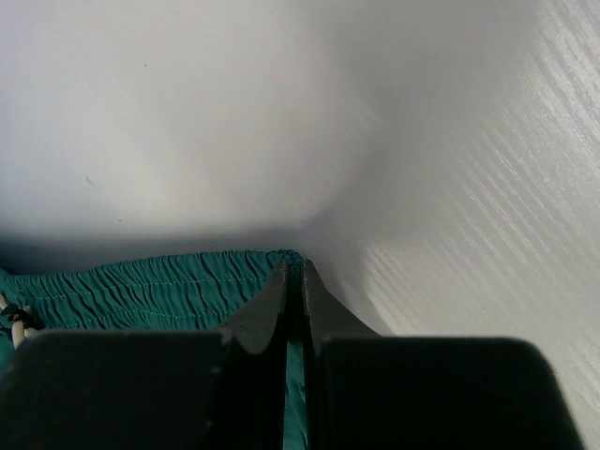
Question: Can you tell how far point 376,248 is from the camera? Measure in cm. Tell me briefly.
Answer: From the lens, point 376,248 is about 15.2 centimetres away.

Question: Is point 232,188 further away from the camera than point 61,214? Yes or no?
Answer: no

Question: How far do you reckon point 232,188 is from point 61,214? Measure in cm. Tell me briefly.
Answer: The distance separating point 232,188 and point 61,214 is roughly 14.0 centimetres.

